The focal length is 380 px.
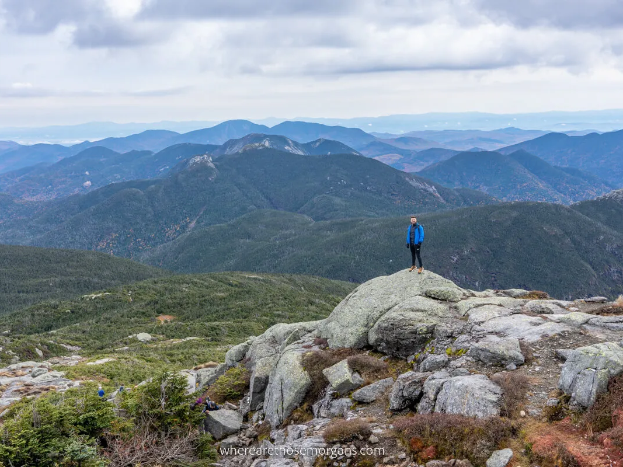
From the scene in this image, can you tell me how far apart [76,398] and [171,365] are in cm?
2569

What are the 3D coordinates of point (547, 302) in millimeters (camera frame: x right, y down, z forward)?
(15373, 4504, 25219)

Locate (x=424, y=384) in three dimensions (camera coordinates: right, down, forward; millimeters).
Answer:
(4742, 6383, 16126)

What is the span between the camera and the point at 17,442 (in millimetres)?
14127

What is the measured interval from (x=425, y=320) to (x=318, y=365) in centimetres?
660

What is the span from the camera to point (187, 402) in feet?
63.6

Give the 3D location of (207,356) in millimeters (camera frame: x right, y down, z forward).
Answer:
(-12929, 15329, 47051)

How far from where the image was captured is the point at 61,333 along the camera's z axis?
6611cm

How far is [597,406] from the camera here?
41.0 feet

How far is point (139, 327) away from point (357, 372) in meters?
65.3

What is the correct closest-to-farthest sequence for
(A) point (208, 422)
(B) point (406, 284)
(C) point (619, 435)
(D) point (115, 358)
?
(C) point (619, 435) < (A) point (208, 422) < (B) point (406, 284) < (D) point (115, 358)

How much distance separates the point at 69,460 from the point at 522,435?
643 inches

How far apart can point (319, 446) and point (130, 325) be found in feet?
238

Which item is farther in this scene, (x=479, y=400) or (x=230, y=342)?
(x=230, y=342)

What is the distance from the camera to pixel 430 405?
1512 centimetres

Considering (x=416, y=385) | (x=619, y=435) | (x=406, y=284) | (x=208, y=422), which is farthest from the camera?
(x=406, y=284)

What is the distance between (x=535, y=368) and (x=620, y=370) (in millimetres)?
3532

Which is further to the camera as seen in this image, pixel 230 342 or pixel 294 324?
pixel 230 342

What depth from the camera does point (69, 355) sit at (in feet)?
171

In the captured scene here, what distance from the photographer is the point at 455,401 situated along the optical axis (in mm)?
14233

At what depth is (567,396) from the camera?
1372 cm

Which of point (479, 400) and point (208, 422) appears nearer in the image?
point (479, 400)

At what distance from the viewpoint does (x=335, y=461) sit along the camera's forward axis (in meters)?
13.7
